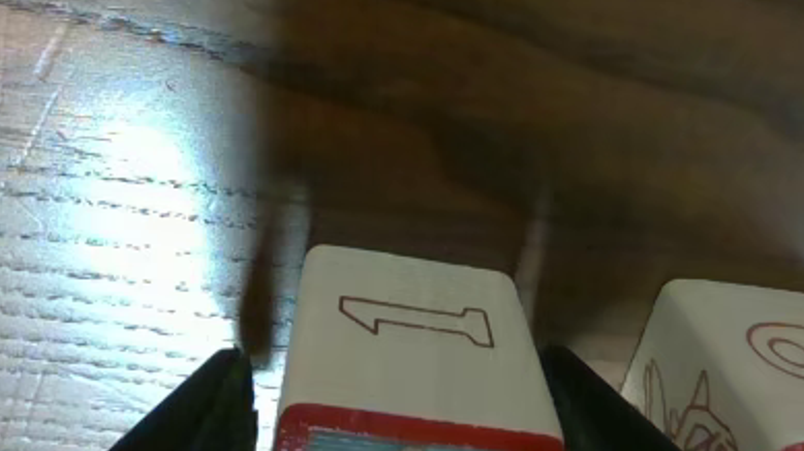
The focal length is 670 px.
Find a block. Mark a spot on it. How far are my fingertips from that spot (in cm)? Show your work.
Where the fingertips would meet: at (380, 398), depth ≈ 9.5 cm
Block: at (418, 437), depth ≈ 6.6 cm
Ahead = object depth - fingertip depth = 6.6 - 9.5 = -2.9 cm
Right of the fingertips ≈ 0.4 cm
Down from the fingertips ≈ -0.7 cm
Distance = sqrt(ahead^2 + right^2 + down^2) = sqrt((-2.9)^2 + 0.4^2 + (-0.7)^2) = 3.0 cm
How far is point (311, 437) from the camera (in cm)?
6.6
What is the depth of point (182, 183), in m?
0.089
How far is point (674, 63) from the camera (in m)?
0.084
